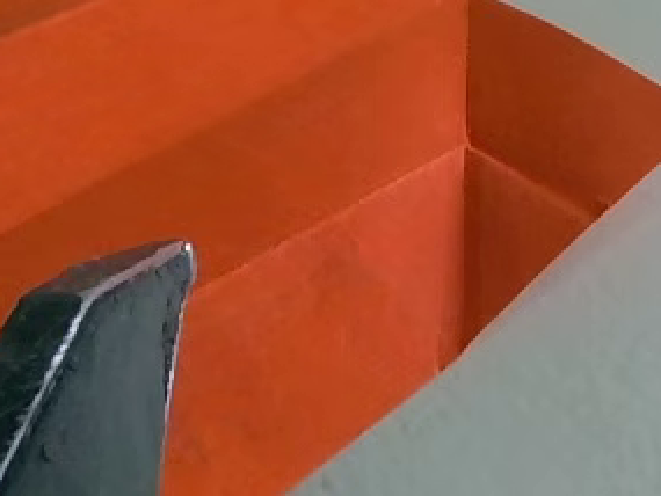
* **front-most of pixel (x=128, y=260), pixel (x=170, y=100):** pixel (x=128, y=260)
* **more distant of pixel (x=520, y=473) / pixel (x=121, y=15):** pixel (x=121, y=15)
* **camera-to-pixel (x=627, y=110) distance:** 6.9 inches
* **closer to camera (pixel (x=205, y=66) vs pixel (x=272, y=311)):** pixel (x=272, y=311)
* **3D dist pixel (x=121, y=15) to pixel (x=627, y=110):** 4.2 inches
